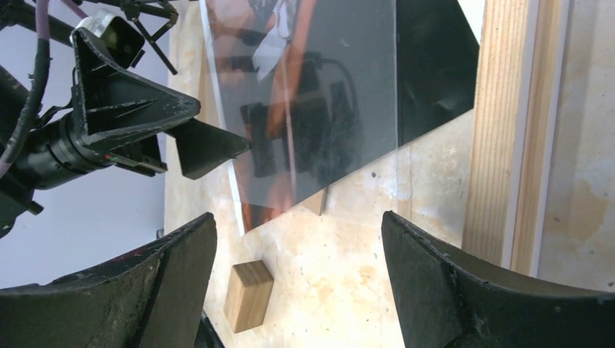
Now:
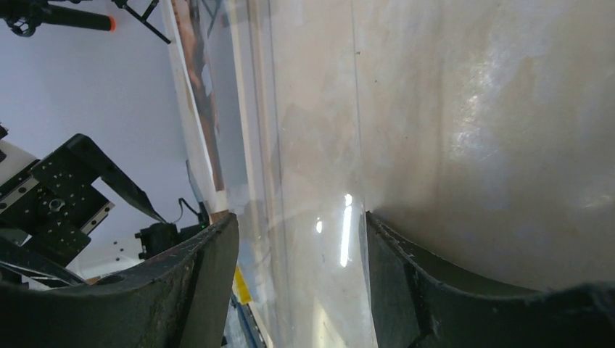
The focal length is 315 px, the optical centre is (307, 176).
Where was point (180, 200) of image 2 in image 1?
hidden
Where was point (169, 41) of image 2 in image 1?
[175, 72]
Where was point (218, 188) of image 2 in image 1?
[248, 227]
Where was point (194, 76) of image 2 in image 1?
[229, 74]
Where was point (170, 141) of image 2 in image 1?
[142, 202]
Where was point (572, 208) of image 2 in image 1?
out of view
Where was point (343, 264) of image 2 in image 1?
out of view
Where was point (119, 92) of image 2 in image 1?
hidden
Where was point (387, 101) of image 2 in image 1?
out of view
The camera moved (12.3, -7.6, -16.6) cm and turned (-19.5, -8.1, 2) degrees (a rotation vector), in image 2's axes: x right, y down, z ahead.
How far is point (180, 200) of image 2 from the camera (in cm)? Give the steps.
Same point in image 1: hidden, so can't triangulate
Depth by eye ~ 100.4 cm
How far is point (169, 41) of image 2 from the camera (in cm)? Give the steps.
Same point in image 1: (175, 72)
Lens distortion: small
With the camera's turn undone = (175, 72) rotated by (19.5, 8.1, -2) degrees = (200, -53)
Disparity in y = -53 - 41 = -94 px
Pixels from centre = -53 - 176 = -229 px
Depth = (focal length * move down - pixels from centre * move ahead) / disparity = (315 * (-7.6) - (-229) * (-16.6)) / (-94) = (-2394 - 3801.4) / (-94) = -6195.4 / (-94) = 65.9 cm
